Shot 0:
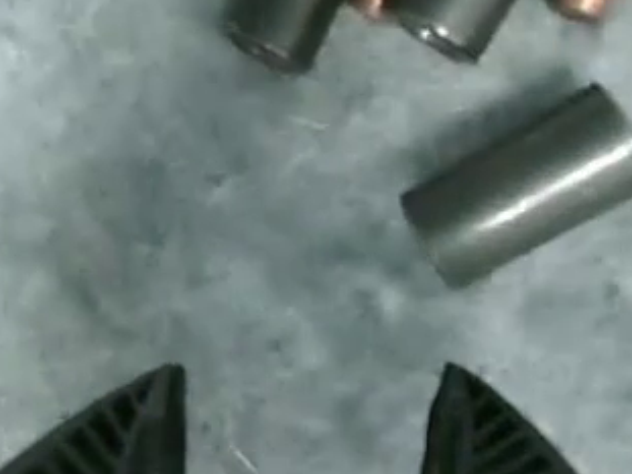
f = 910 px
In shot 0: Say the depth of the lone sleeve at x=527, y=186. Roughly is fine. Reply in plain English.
5 inches.
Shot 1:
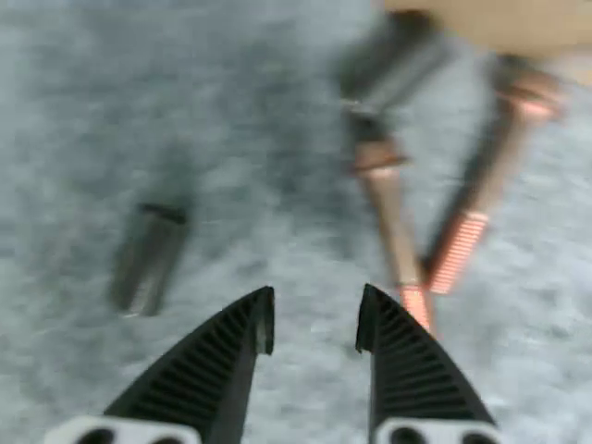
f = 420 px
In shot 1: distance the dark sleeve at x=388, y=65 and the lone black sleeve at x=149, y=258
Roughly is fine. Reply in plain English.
I get 4 inches.
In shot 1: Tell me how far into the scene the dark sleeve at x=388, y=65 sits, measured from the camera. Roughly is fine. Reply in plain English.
5 inches, roughly.
